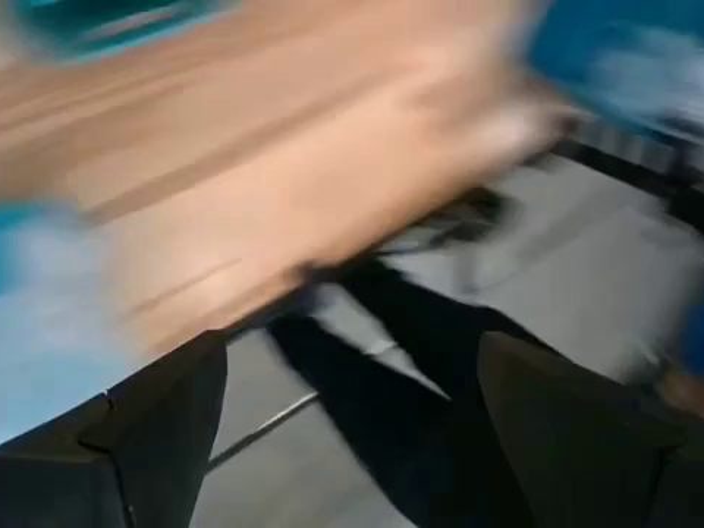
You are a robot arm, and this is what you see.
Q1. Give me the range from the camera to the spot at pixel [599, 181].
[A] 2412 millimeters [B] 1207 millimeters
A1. [A]

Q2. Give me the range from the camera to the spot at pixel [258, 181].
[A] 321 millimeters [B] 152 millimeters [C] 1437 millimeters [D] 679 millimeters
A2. [A]

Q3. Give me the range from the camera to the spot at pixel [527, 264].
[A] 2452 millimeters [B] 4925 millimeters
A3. [A]

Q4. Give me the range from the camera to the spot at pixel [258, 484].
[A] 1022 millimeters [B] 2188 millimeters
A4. [B]

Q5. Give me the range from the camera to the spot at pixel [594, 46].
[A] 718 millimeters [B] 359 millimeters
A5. [B]

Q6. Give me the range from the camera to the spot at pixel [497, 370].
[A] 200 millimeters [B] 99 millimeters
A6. [B]

